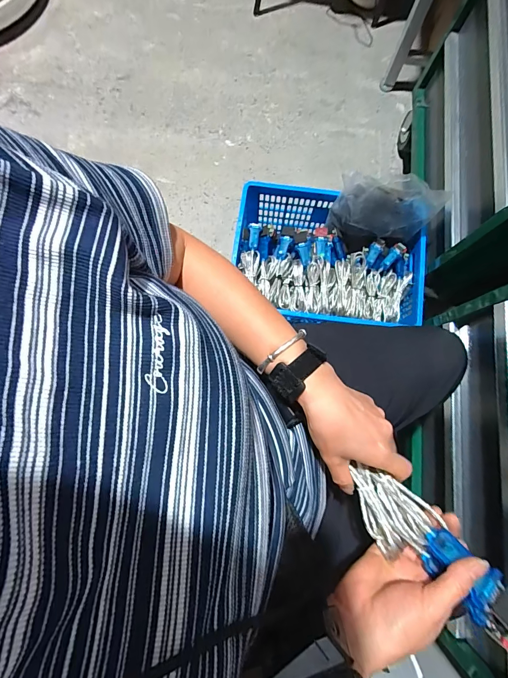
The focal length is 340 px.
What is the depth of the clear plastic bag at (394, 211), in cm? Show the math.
Edges: (329, 209), (439, 212)
True size ≈ 26.9 cm
Size in the image = √((439 - 329)² + (212 - 209)²) = 110 px
Distance = focal length · true size / size in the image = 340 · 26.9 / 110 = 83.1 cm
